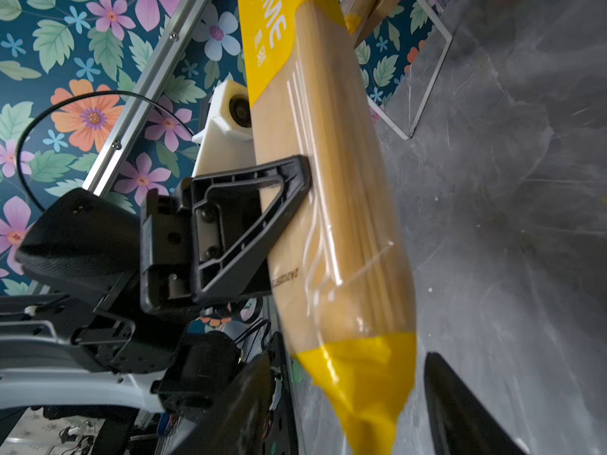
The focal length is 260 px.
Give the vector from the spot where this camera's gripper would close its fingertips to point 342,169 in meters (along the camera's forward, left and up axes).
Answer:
(0.004, -0.001, 0.069)

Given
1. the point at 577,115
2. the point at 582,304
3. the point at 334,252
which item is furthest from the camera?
the point at 577,115

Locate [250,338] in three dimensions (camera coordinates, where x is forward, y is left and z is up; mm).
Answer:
(572, 104, -218)

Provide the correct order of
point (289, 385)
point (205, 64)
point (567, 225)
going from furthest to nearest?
point (205, 64) > point (289, 385) > point (567, 225)

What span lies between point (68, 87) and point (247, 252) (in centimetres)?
59.3

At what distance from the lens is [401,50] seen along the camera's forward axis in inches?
22.52

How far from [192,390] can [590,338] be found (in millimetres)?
358

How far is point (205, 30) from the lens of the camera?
51.3 cm

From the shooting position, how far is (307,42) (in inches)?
4.65

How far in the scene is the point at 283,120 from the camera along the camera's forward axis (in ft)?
0.425

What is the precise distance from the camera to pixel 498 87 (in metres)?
0.266

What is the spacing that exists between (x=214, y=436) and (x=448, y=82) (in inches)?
18.28

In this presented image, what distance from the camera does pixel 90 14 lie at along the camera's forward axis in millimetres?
487

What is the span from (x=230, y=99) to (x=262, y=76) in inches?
1.60

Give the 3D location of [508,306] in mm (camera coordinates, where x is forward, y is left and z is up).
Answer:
(170, -153, -55)

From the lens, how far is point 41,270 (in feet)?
0.658

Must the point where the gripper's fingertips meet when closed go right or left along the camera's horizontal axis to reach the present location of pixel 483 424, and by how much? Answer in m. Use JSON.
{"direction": "right", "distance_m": 0.029}

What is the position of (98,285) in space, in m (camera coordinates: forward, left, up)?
(0.209, 0.142, -0.038)

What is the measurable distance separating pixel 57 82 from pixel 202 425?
2.159ft

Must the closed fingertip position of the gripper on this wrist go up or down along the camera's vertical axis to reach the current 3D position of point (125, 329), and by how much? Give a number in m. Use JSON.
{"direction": "down", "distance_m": 0.030}

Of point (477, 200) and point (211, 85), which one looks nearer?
point (477, 200)

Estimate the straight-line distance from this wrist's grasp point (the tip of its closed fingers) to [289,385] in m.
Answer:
0.335

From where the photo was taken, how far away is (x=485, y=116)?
0.267 metres

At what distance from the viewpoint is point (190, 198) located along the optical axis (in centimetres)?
15.9

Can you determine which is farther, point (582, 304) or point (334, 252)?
point (582, 304)

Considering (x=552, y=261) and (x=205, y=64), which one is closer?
(x=552, y=261)

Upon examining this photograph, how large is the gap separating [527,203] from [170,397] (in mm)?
400
